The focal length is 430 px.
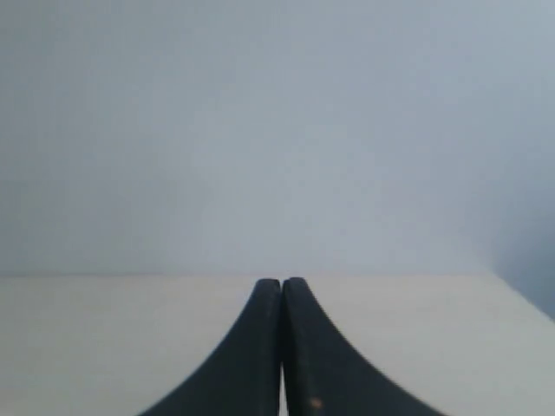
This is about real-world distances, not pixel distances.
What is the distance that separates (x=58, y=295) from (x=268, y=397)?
0.682 meters

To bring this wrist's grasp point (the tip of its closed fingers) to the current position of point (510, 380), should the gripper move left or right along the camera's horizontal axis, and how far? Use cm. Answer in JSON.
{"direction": "right", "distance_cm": 26.5}

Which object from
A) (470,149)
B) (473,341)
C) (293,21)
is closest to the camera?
(473,341)

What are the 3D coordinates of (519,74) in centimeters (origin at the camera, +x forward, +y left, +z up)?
(63.5, -35.7, 17.2)

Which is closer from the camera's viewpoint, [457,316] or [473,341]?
[473,341]

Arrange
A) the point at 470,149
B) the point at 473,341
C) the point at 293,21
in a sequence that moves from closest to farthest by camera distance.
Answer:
the point at 473,341 < the point at 293,21 < the point at 470,149

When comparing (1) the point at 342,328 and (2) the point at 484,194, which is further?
(2) the point at 484,194

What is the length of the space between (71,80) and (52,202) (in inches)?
7.58

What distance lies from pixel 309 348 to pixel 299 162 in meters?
0.593

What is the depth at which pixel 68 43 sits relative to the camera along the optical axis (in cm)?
61.4

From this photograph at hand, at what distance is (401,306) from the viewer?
64.2cm

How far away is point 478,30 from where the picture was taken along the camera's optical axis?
614 mm

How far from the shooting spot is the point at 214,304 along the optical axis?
63.7 cm

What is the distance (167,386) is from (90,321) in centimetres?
18.3

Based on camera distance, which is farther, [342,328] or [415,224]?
[415,224]

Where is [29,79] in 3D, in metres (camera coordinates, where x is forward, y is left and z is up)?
(0.625, 0.356, 0.163)

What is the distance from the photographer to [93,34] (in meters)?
0.611

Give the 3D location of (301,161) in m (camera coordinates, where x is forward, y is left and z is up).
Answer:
(0.668, -0.039, 0.047)

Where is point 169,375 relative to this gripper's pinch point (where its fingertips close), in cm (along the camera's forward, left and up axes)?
(36.6, 12.2, -17.4)

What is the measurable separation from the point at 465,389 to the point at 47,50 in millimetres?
693

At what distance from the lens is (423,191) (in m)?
0.685

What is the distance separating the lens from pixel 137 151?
65.8 centimetres

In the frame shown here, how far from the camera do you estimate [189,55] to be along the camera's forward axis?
62.3 cm

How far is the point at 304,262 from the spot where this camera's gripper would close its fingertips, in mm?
602

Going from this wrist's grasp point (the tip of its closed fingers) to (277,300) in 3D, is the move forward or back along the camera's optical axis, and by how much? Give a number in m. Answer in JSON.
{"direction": "back", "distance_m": 0.019}

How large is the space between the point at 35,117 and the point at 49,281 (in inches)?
10.27

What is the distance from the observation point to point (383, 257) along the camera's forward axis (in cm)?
71.6
